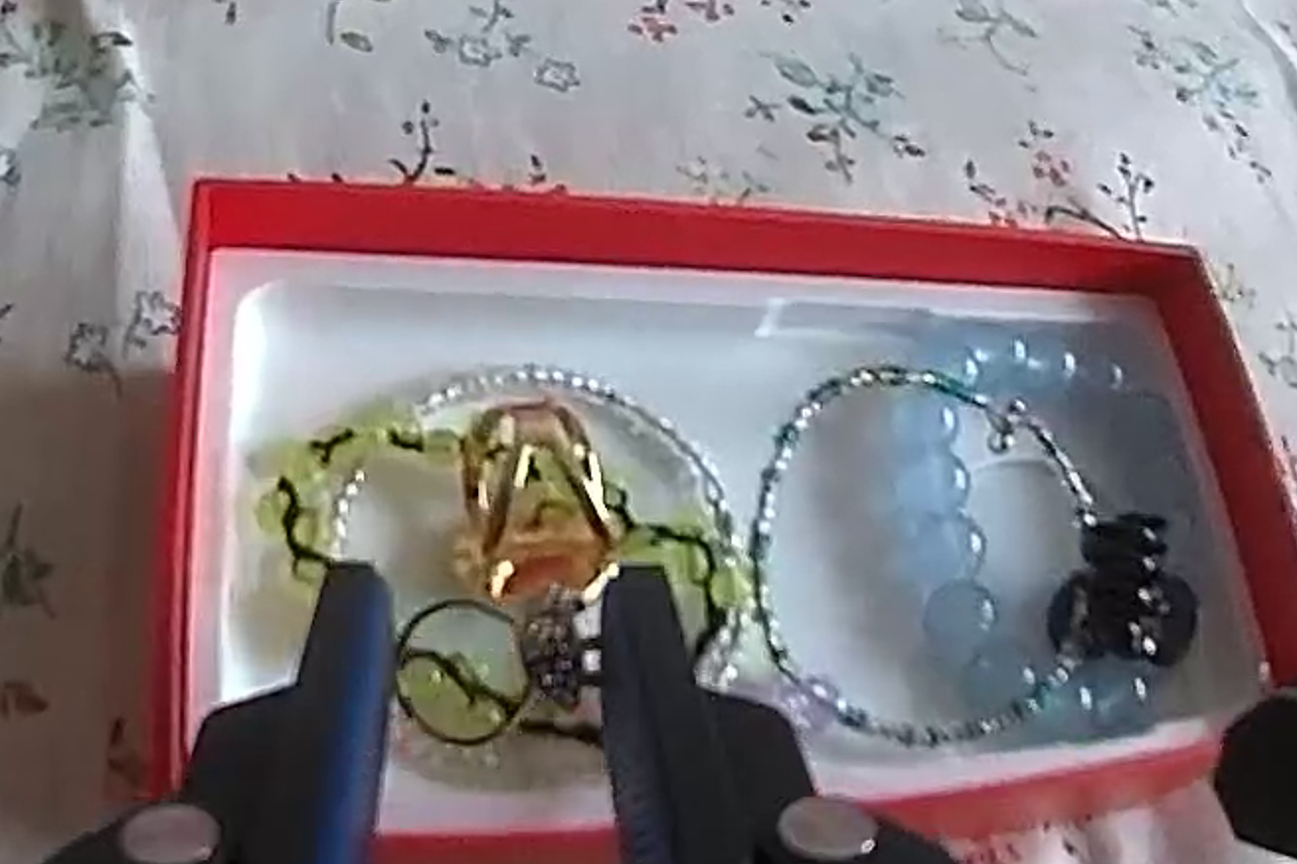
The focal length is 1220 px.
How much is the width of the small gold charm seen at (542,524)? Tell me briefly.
Best guess: 21 mm.
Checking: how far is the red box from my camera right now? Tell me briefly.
It's roughly 179 mm from the lens.
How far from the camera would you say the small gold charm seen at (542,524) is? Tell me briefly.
164 mm from the camera.
